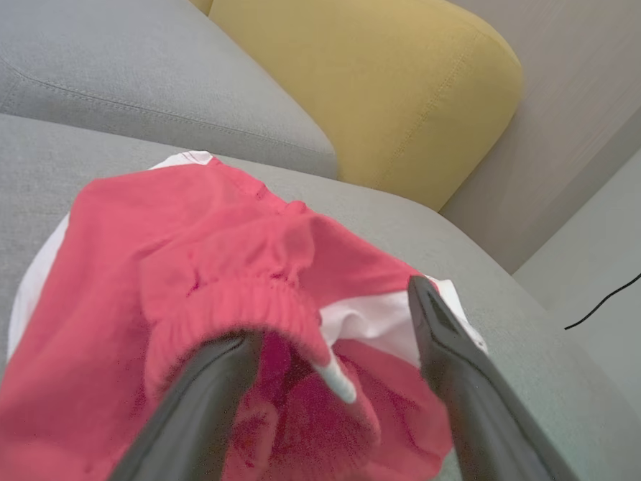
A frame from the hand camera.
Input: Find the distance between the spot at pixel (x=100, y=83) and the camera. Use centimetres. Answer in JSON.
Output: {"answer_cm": 42.6}
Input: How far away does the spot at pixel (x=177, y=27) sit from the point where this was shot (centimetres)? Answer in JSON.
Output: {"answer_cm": 73.1}
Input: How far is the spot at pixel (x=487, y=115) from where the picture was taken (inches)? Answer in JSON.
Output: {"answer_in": 29.1}
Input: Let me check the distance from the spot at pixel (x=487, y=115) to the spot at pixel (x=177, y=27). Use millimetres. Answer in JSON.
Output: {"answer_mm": 661}
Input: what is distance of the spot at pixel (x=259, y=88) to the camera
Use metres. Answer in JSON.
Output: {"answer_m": 0.696}
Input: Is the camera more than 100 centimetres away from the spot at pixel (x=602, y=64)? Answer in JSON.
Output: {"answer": false}
